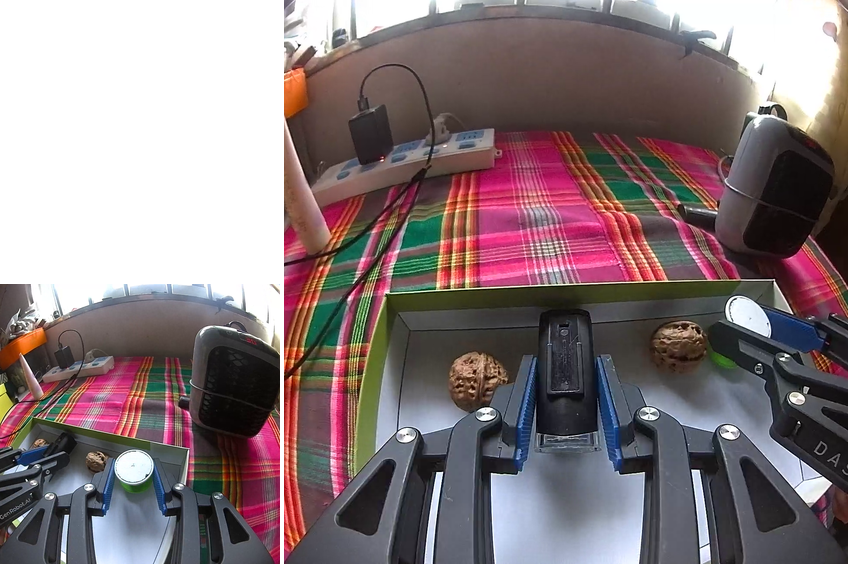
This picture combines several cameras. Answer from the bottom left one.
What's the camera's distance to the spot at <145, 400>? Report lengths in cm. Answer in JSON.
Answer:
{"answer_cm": 21.7}
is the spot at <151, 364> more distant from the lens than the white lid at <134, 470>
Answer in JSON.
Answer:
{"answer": true}
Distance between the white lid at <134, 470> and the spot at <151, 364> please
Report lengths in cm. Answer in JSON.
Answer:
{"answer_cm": 30.2}
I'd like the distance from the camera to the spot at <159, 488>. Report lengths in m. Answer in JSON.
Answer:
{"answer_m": 0.080}
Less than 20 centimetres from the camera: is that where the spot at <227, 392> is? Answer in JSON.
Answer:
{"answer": true}
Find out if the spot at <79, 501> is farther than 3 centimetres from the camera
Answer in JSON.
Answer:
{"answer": true}
